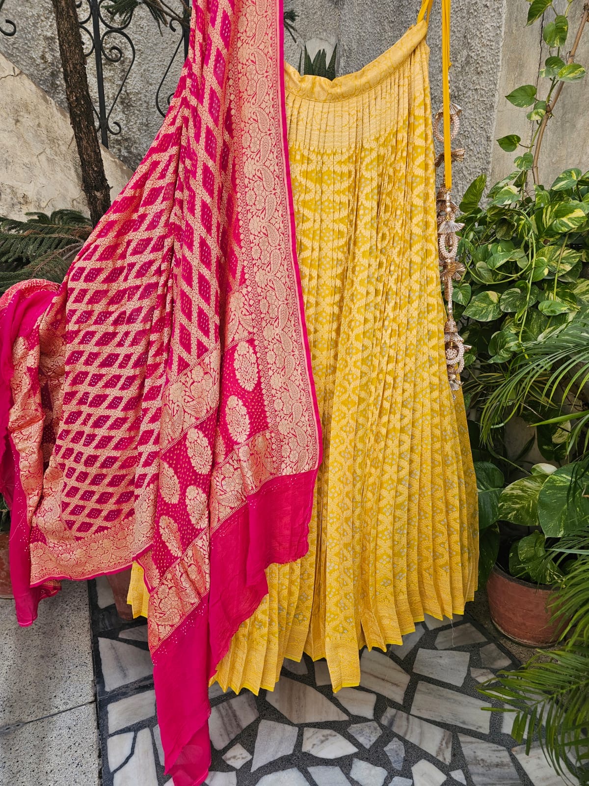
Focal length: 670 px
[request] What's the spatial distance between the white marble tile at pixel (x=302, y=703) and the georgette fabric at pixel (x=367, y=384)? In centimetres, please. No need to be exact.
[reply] Approximately 57 centimetres.
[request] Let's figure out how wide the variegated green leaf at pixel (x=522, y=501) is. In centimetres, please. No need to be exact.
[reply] Approximately 7 centimetres.
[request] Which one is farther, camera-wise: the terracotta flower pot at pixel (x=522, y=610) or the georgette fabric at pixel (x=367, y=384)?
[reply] The terracotta flower pot.
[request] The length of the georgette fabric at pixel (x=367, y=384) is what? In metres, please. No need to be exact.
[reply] Approximately 1.06 metres.
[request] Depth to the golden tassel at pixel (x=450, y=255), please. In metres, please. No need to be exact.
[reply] Approximately 1.07 metres.
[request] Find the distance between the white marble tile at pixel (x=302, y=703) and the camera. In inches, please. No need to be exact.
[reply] Approximately 46 inches.
